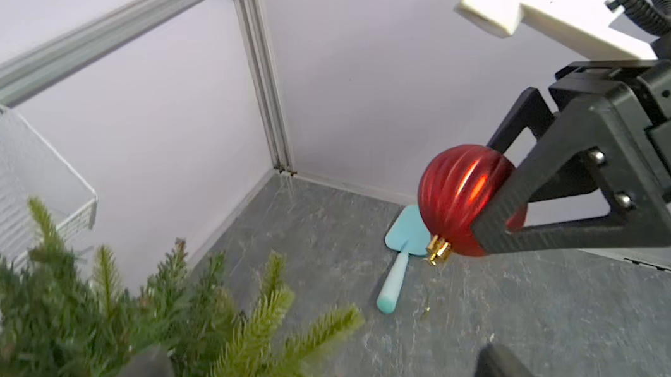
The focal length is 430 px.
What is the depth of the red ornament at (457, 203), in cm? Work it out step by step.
Physical span ≈ 5.6 cm
Edge pixels: (438, 262), (476, 145)
Apparent span = sqrt((476 - 438)^2 + (262 - 145)^2) = 123 px
Distance from the camera = focal length * physical span / apparent span = 430 * 5.6 / 123 = 19.6 cm
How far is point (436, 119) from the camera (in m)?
0.716
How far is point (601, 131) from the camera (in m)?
0.167
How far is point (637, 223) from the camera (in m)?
0.168
